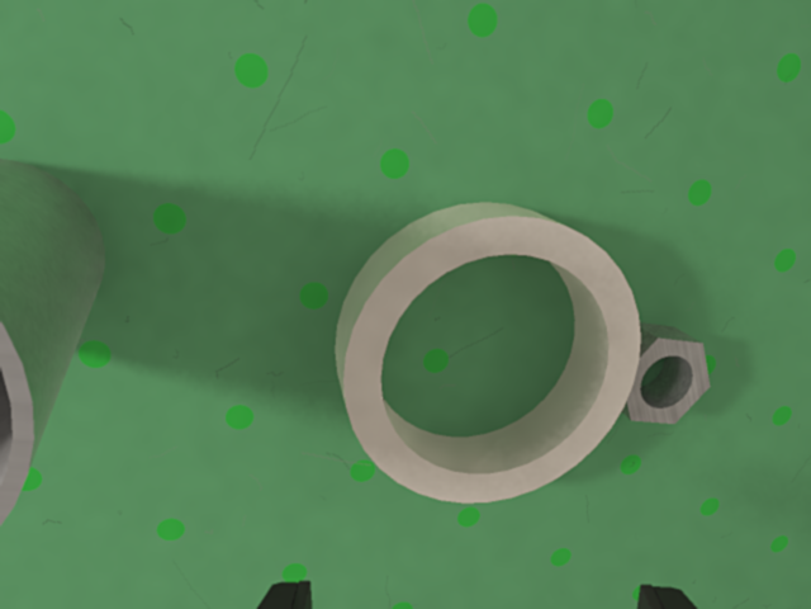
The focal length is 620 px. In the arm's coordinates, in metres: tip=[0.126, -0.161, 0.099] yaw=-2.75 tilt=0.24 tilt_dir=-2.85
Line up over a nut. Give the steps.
Nut: pixel (672, 378)
Spot straight below the gripper: (385, 384)
Gap right in the picture ~ 0.108 m
Gap up in the picture ~ -0.007 m
Picture right, in the arm's axes = (cos(yaw), sin(yaw)) = (cos(-2.75), sin(-2.75)) = (-0.924, -0.382)
Picture up, in the arm's axes = (-sin(yaw), cos(yaw)) = (0.382, -0.924)
Move = gap right * picture right + gap up * picture up = 0.108 * (-0.924, -0.382) + (-0.007) * (0.382, -0.924) = (-0.102, -0.035) m
Target = tip + move = (0.126, -0.161) + (-0.102, -0.035) = (0.024, -0.196) m
Length of the move = sqrt((-0.102)**2 + (-0.035)**2) = 0.108 m
Already lined up (within 0.02 m)? 0.108 >= 0.02, so no
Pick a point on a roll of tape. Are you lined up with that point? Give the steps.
Roll of tape: pixel (540, 430)
Spot straight below the gripper: (385, 384)
Gap right in the picture ~ 0.054 m
Gap up in the picture ~ -0.019 m
Picture right, in the arm's axes = (cos(yaw), sin(yaw)) = (cos(-2.75), sin(-2.75)) = (-0.924, -0.382)
Picture up, in the arm's axes = (-sin(yaw), cos(yaw)) = (0.382, -0.924)
Move = gap right * picture right + gap up * picture up = 0.054 * (-0.924, -0.382) + (-0.019) * (0.382, -0.924) = (-0.057, -0.003) m
Target = tip + move = (0.126, -0.161) + (-0.057, -0.003) = (0.069, -0.164) m
Length of the move = sqrt((-0.057)**2 + (-0.003)**2) = 0.057 m
Lined up (within 0.02 m)? 0.057 >= 0.02, so no
